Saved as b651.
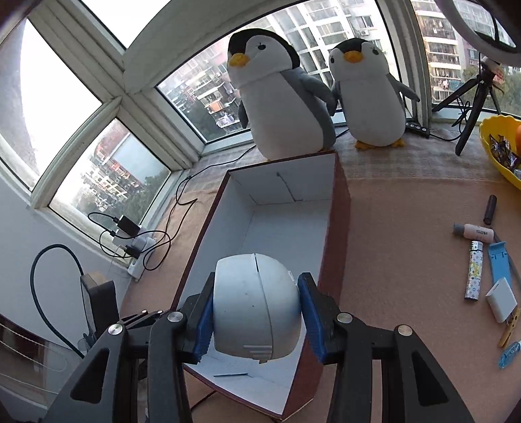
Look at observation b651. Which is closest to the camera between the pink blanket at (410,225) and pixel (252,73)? The pink blanket at (410,225), by the look of it.
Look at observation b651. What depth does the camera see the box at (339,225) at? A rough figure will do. It's about 235 mm away.
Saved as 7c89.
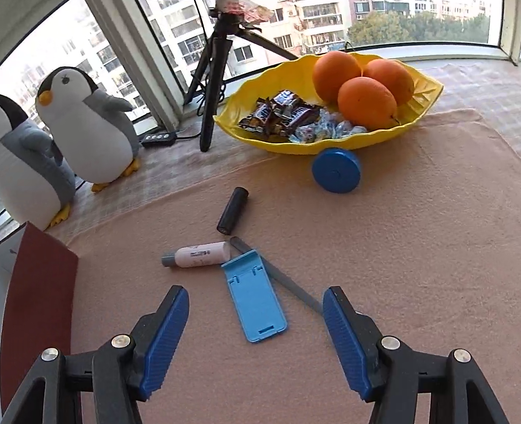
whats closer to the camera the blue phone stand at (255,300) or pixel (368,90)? It's the blue phone stand at (255,300).
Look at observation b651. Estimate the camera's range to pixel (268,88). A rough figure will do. That's 328 mm.
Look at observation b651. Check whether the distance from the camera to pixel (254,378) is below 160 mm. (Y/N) N
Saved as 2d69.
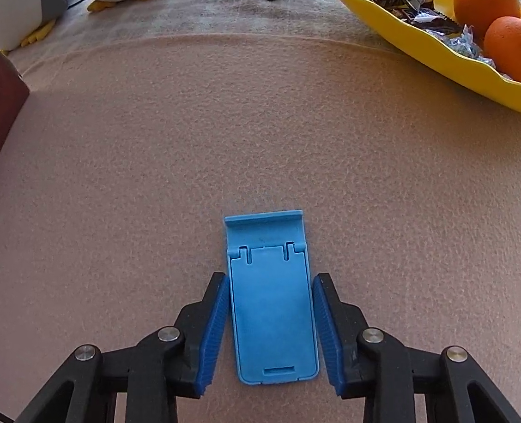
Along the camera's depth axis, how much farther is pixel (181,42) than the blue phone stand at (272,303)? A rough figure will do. Just about 72 mm.
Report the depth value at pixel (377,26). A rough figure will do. Approximately 140 mm.
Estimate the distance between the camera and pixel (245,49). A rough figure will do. About 180 mm.
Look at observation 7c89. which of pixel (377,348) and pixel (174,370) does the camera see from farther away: Pixel (174,370) is farther.
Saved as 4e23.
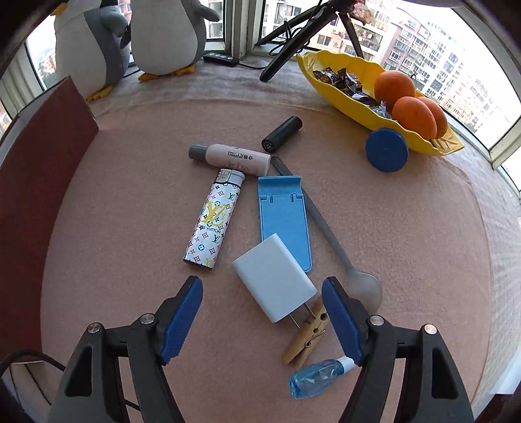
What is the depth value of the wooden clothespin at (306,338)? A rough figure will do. 118 mm from the camera.
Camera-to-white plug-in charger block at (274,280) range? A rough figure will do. Estimated at 117 mm.
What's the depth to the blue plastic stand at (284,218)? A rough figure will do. The camera is 154 mm from the blue plastic stand at (284,218).
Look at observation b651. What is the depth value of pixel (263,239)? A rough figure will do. It's about 361 mm away.
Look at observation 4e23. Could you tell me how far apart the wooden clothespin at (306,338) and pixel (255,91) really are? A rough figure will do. Somewhere around 281 mm.
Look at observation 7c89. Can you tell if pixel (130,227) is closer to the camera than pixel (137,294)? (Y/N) N
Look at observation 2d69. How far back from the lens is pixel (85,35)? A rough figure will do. About 213 mm from the camera.
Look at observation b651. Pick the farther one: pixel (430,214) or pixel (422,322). That's pixel (430,214).
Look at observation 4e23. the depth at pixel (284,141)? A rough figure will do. I'd estimate 179 mm.
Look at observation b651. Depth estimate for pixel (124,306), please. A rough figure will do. It's roughly 454 mm from the lens.
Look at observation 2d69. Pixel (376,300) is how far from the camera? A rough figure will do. I'd say 122 mm.
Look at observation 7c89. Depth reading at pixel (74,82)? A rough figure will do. That's 259 mm.
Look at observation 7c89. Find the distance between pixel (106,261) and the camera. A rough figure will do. 291 mm or so.
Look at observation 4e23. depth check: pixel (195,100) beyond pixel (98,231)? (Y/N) Y
